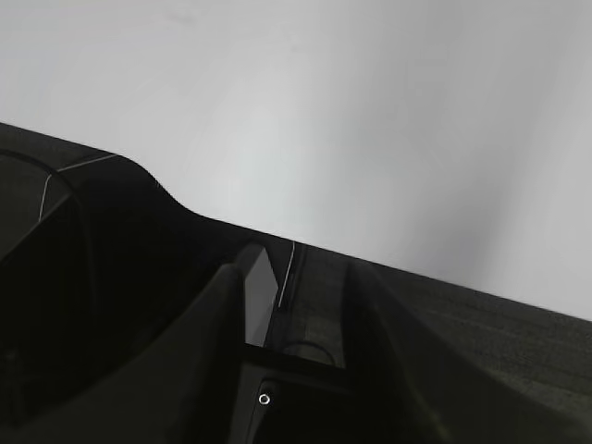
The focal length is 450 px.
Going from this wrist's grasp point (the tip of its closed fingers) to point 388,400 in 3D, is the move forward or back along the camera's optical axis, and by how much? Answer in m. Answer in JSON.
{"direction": "back", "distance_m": 0.046}

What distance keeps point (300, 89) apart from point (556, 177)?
0.161 m

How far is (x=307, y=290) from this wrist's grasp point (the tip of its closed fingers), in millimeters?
960

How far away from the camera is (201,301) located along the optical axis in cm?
9.6

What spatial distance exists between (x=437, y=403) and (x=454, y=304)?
1063 mm

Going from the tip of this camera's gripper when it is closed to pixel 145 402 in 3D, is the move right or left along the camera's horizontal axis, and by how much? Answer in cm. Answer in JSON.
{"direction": "left", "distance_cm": 2.0}

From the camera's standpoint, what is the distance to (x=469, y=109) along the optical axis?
0.269 metres

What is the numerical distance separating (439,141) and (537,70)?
0.066 m

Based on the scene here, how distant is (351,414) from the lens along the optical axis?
268mm

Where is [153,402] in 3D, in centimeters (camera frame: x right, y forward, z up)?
(-2.0, 6.3, -2.7)

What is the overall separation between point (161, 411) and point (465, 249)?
0.255m

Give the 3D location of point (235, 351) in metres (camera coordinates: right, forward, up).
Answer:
(-0.015, 0.106, -0.034)

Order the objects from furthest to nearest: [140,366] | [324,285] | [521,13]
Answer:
[324,285] → [521,13] → [140,366]

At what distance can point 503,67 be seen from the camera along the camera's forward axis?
0.860 feet

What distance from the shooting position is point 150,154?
0.962 ft

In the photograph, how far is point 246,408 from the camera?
26.5cm

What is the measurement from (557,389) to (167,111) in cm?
114.6

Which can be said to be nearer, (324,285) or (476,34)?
(476,34)

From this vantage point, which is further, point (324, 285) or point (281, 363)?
point (324, 285)

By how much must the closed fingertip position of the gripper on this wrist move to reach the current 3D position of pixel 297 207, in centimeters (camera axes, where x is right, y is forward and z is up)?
(0.1, 16.9, 2.4)

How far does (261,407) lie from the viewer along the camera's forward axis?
0.871 ft

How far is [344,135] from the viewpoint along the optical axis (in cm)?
27.9

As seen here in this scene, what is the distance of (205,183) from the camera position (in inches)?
11.53

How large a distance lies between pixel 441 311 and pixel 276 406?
87.1cm

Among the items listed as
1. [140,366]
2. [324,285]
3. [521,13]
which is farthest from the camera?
[324,285]

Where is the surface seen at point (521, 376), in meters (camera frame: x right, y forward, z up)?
(0.519, 1.066, -0.400)
